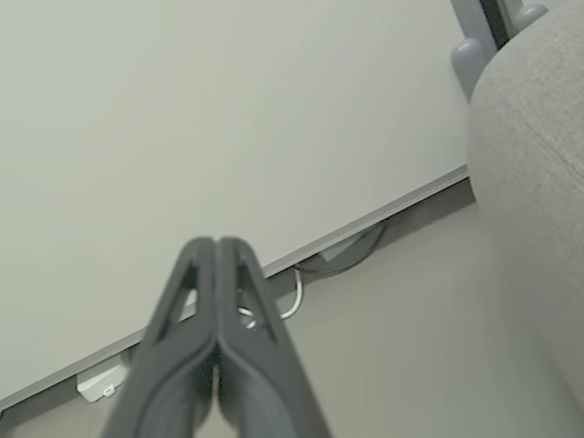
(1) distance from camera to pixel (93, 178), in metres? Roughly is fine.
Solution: I'd say 0.74 metres.
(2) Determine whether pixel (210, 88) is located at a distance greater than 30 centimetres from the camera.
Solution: Yep
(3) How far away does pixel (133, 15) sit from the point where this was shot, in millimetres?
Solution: It's 649 millimetres away.
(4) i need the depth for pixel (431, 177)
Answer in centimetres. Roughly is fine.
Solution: Around 82 centimetres.
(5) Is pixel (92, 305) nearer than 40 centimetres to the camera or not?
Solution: Nope
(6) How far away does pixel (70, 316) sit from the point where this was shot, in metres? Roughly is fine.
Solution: About 0.86 metres.
